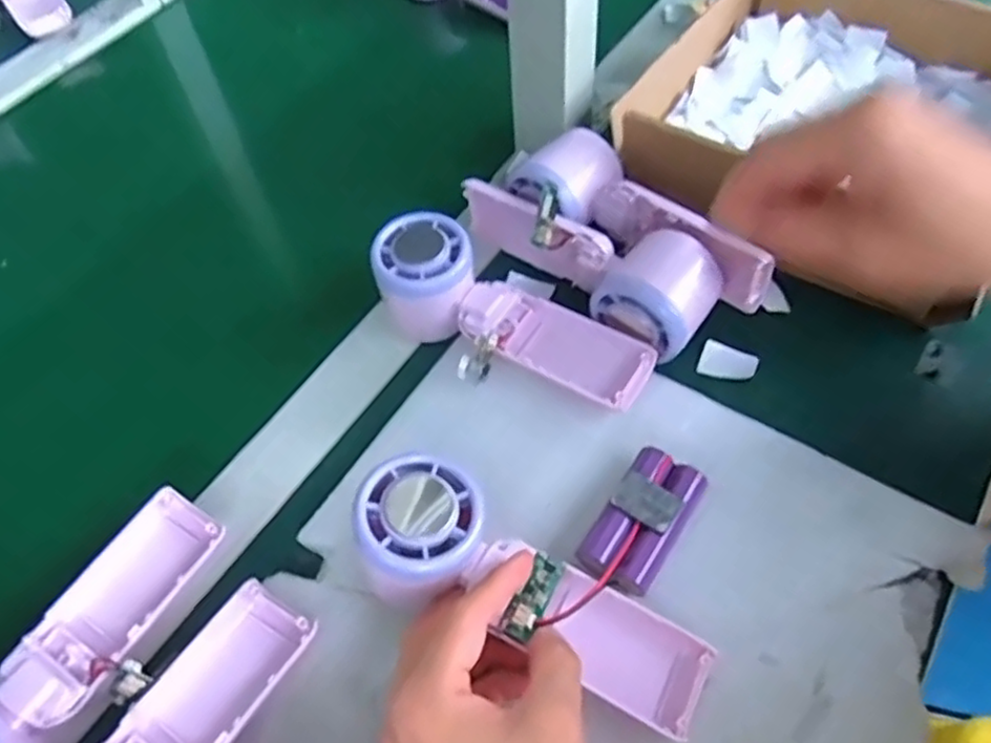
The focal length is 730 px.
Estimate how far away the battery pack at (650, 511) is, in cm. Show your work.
Opposite edges: (683, 463), (612, 583)
Physical size ~ 6.6 cm
Size in pixels = sqrt((683 - 612)**2 + (583 - 463)**2) = 139 px
Distance = focal length * physical size / size in pixels = 730 * 6.6 / 139 = 34.7 cm
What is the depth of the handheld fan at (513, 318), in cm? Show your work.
Opposite edges: (373, 242), (629, 408)
Physical size ~ 16.6 cm
Size in pixels = sqrt((629 - 373)**2 + (408 - 242)**2) = 305 px
Distance = focal length * physical size / size in pixels = 730 * 16.6 / 305 = 39.7 cm
